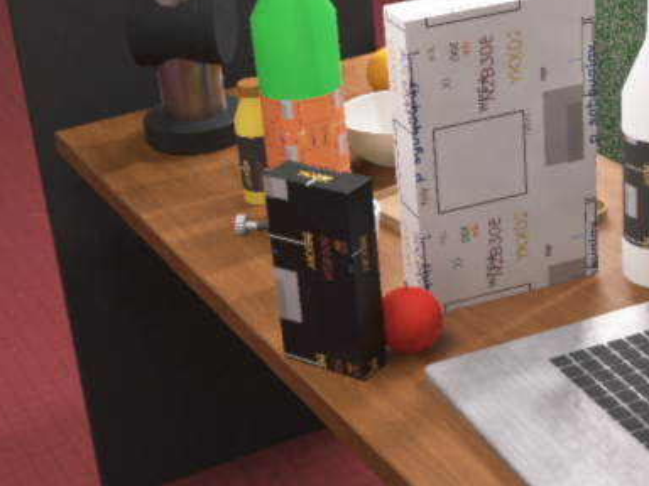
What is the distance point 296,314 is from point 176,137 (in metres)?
0.55

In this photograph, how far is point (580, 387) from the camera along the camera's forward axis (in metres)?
1.22

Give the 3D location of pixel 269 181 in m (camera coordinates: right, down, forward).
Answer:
(-0.047, -0.053, 1.256)

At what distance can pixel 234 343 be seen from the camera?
7.389 ft

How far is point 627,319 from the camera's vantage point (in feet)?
4.32

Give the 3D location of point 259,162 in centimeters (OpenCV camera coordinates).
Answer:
(-7.3, -8.9, 163.2)

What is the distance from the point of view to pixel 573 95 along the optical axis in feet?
4.39

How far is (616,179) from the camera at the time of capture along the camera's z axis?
1625 millimetres

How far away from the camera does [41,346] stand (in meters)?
2.73

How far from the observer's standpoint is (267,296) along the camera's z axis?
57.10 inches

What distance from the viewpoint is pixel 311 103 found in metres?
1.50

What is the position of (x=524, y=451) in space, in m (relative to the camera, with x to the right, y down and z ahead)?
(0.157, 0.164, 1.145)

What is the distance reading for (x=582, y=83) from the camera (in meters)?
1.34
